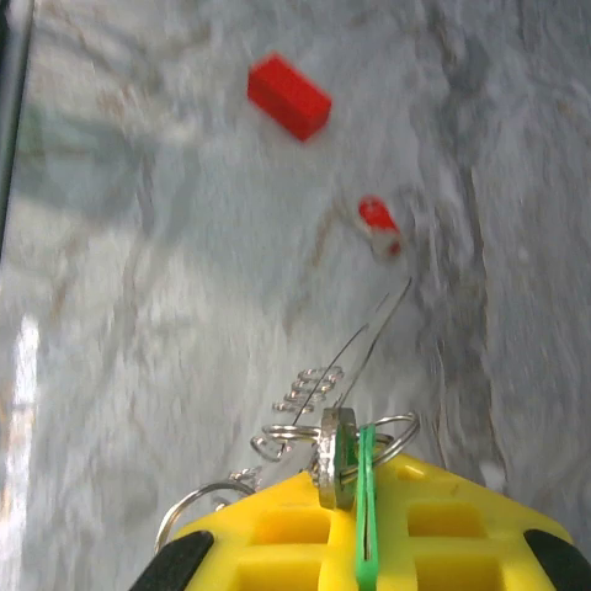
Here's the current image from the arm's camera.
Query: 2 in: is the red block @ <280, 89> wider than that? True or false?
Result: false
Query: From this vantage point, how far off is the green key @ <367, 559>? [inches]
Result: It's 2.3 in away.
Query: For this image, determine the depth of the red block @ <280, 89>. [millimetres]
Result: Around 351 mm.
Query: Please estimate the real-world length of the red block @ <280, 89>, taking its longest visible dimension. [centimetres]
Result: It's 6.6 cm long.
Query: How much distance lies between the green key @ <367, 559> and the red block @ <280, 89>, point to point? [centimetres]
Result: Around 35.1 cm, point to point.
